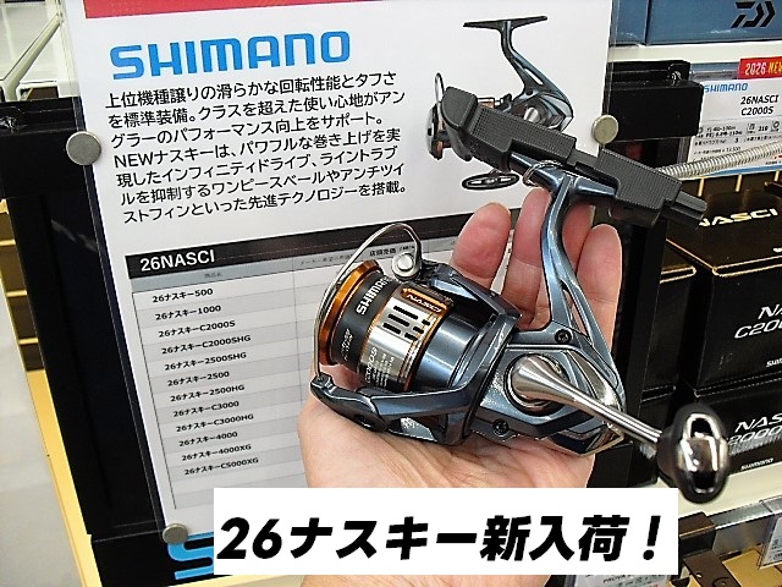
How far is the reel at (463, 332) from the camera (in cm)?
27.2
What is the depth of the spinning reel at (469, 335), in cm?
27.2
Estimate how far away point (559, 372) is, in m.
0.224
